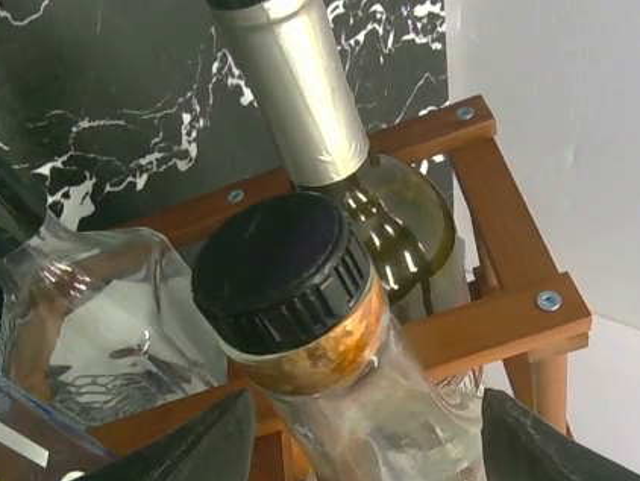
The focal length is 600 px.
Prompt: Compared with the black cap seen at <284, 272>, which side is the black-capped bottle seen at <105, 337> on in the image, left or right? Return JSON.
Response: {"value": "left"}

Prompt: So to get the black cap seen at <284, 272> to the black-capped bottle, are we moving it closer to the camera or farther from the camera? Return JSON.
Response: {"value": "farther"}

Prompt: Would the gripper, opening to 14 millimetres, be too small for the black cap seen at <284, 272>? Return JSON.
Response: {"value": true}

